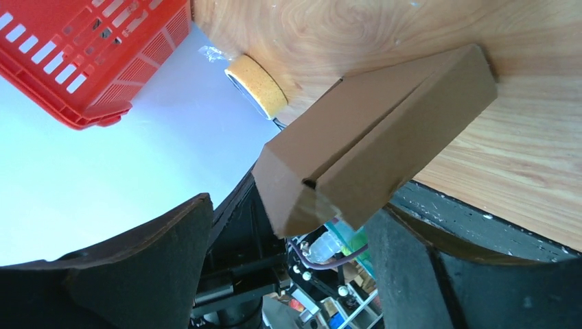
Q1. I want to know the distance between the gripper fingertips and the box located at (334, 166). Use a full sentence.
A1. The distance from the fingertips to the box is 46 mm.

